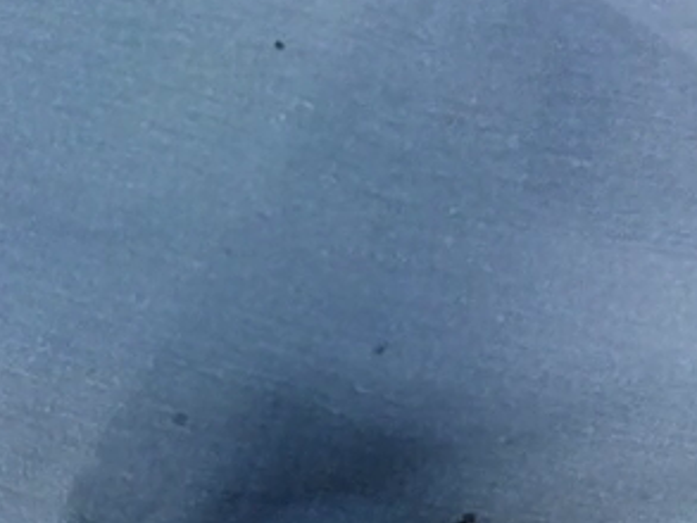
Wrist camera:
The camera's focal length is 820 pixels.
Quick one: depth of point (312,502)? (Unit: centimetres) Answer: Around 10.4 centimetres.
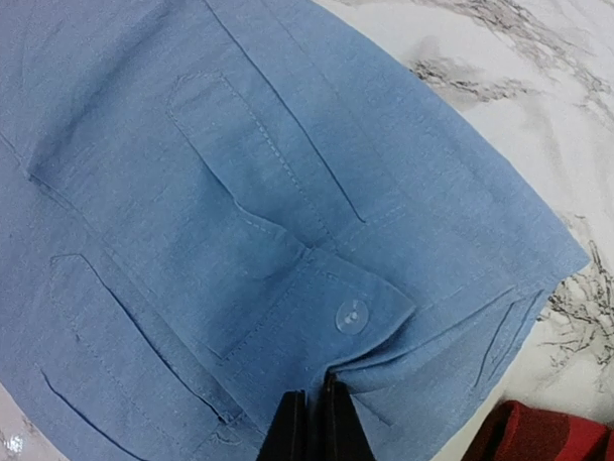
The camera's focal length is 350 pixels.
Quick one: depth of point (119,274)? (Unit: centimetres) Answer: Around 13.2 centimetres.
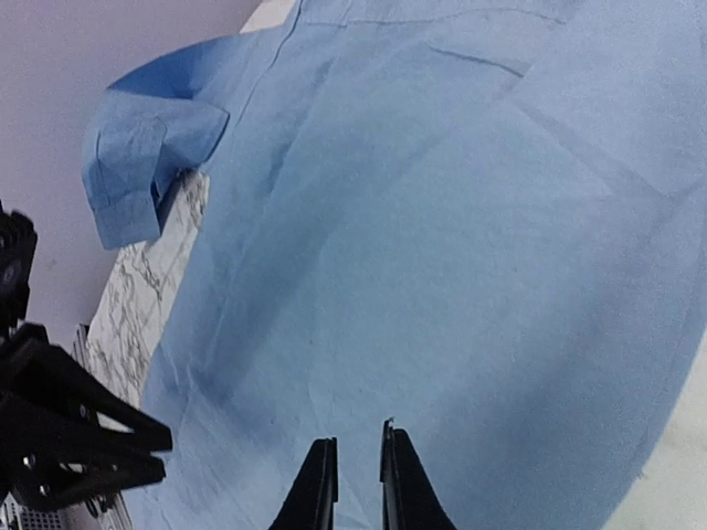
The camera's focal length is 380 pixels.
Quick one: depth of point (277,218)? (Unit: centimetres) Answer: Around 26.6 centimetres.
